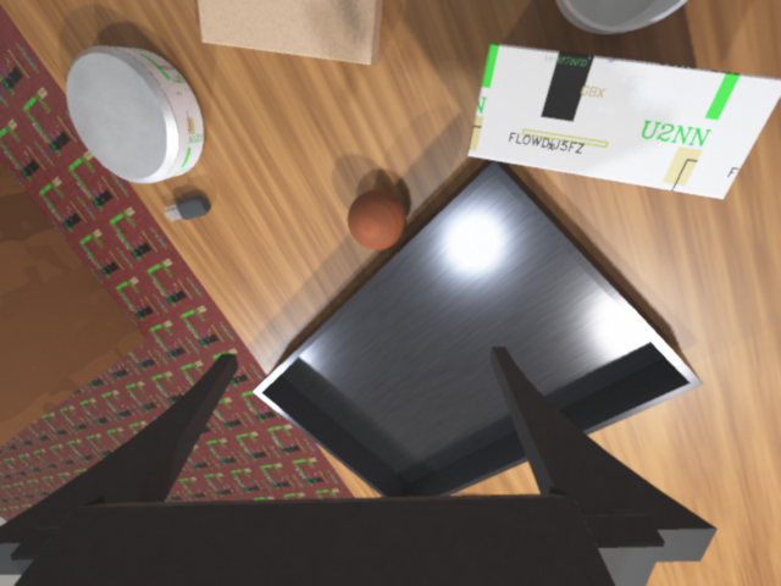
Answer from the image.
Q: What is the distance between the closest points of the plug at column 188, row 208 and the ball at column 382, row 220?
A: ~124 mm
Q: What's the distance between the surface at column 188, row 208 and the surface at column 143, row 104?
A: ~77 mm
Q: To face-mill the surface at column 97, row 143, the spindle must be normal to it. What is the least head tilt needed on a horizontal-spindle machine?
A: ~90 deg
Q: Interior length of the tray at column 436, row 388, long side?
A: ~273 mm
